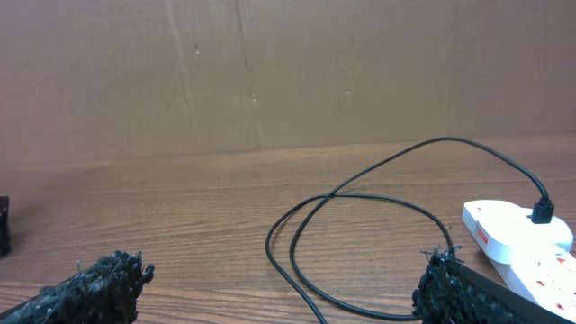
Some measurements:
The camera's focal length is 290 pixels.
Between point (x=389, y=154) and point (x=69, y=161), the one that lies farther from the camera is point (x=69, y=161).
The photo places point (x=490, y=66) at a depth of 52.8 centimeters.
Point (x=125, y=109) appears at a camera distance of 67.0 centimeters.
